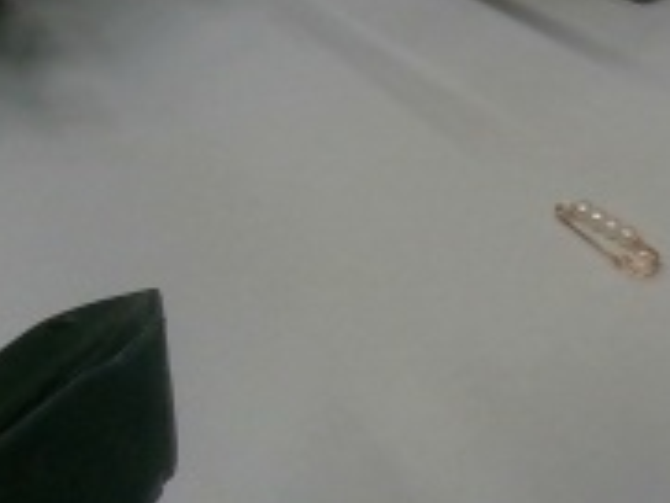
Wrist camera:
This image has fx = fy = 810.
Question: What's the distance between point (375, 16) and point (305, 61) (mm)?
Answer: The 3D distance between point (375, 16) and point (305, 61) comes to 43 mm.

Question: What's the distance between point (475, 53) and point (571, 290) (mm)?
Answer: The 3D distance between point (475, 53) and point (571, 290) comes to 138 mm.

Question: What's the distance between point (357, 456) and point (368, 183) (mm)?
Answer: The 3D distance between point (357, 456) and point (368, 183) comes to 105 mm.

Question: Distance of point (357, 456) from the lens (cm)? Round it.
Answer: Point (357, 456) appears at a camera distance of 18 cm.

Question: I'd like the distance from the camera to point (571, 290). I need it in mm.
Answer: The range from the camera to point (571, 290) is 208 mm.

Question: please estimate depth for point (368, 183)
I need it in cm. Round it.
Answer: Looking through the camera, point (368, 183) is about 26 cm away.

